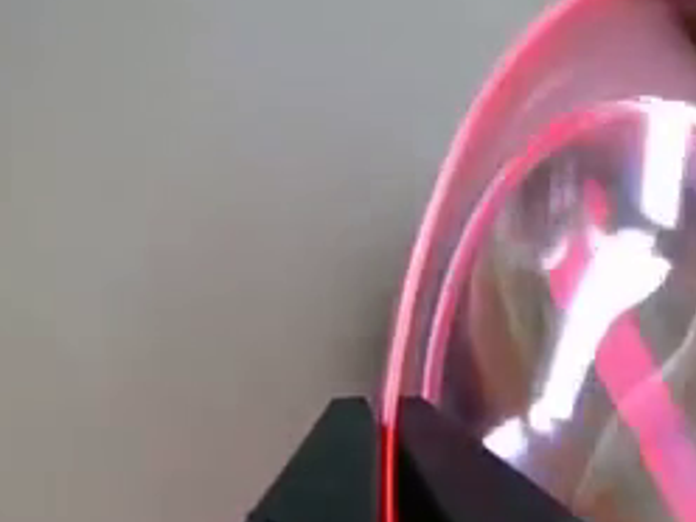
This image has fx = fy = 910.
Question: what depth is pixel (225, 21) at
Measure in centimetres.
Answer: 36.6 centimetres

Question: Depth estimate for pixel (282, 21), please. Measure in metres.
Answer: 0.384 metres

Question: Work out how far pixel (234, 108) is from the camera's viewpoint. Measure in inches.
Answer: 13.2 inches

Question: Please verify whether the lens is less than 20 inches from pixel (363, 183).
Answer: yes

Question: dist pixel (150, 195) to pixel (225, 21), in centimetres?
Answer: 10.7 centimetres

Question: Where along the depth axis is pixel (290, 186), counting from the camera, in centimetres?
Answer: 32.4 centimetres

